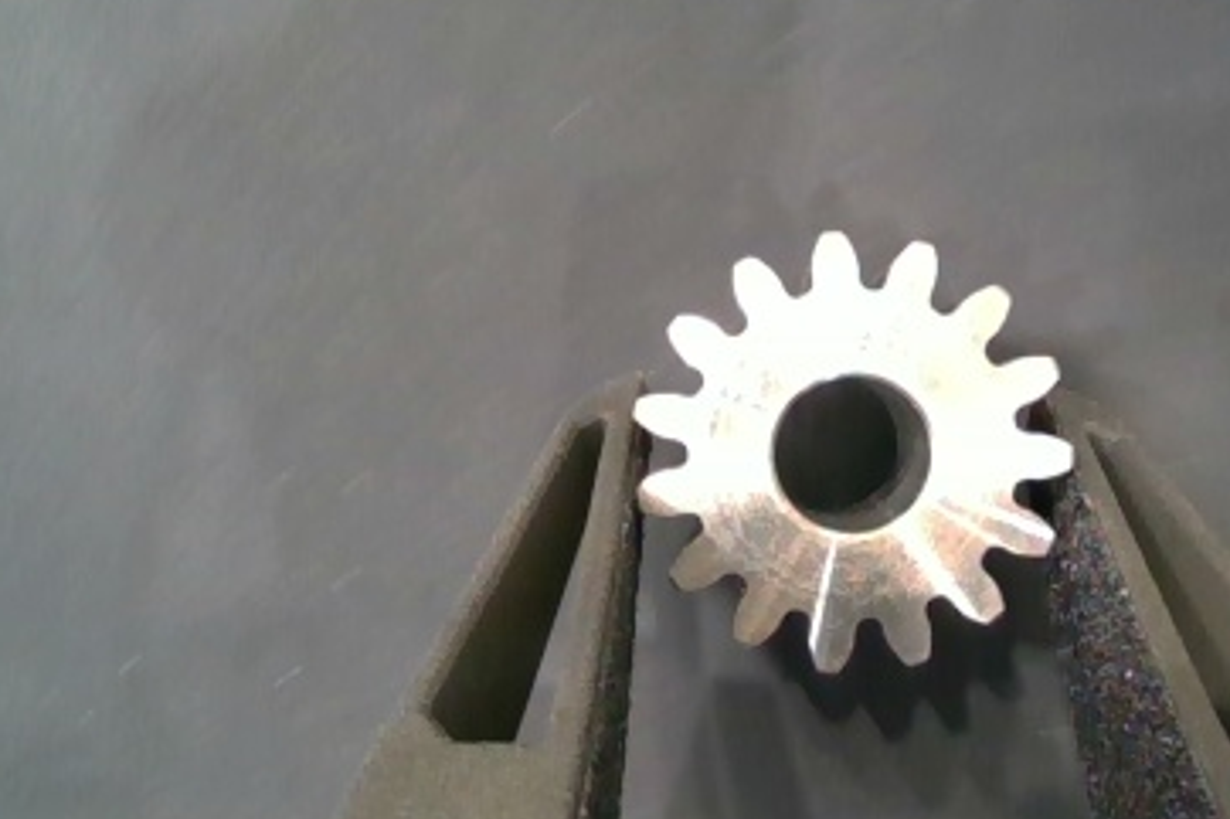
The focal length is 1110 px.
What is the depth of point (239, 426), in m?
0.142
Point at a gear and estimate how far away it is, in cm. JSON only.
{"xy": [885, 382], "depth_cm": 11.0}
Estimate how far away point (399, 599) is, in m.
0.142
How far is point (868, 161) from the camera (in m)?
0.138
